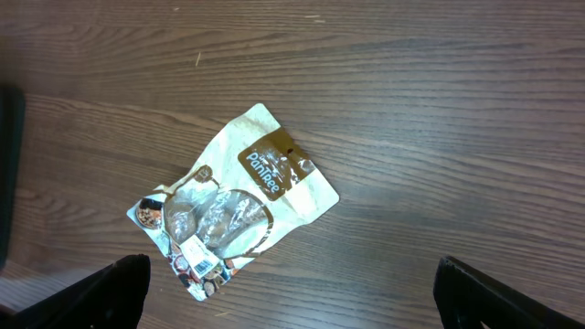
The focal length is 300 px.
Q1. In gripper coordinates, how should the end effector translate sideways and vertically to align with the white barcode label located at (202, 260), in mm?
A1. left 110 mm / down 192 mm

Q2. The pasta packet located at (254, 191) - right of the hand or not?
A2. no

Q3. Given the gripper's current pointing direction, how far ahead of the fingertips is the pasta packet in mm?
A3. 230 mm

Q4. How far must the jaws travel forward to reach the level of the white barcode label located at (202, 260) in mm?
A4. 213 mm

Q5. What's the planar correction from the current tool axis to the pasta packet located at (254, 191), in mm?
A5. left 43 mm / down 103 mm

